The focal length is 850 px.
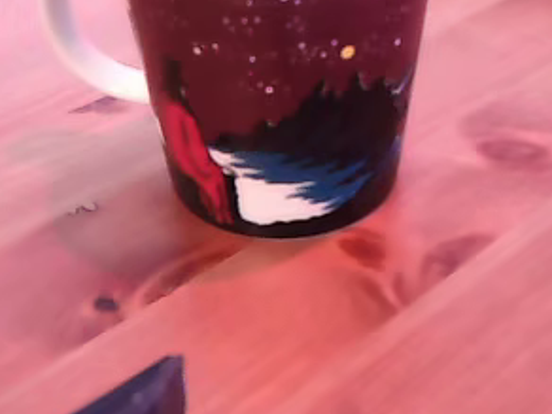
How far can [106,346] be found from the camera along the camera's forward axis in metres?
0.21

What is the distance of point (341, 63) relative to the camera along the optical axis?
0.20 m

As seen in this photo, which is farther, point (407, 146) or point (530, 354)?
point (407, 146)

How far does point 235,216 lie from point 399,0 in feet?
0.25

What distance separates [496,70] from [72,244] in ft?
0.53

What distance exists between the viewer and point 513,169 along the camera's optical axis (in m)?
0.26

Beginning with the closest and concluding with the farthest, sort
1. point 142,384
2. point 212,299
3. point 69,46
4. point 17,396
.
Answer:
1. point 142,384
2. point 17,396
3. point 212,299
4. point 69,46

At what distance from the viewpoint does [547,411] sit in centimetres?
18.8

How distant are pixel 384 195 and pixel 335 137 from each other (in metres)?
0.04

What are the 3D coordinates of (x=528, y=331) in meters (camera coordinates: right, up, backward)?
(0.062, -0.031, -0.207)

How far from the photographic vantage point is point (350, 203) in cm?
23.5

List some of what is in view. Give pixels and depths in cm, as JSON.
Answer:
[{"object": "dark maroon coffee cup", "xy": [278, 40], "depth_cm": 18.9}]

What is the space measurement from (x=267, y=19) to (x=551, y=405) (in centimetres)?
10.7

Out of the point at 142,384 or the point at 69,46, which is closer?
the point at 142,384

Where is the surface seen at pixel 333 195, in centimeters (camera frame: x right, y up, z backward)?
(1.6, 0.3, -22.9)

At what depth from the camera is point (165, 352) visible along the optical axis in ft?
0.68

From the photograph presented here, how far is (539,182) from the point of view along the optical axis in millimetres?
253

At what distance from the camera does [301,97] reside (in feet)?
0.66
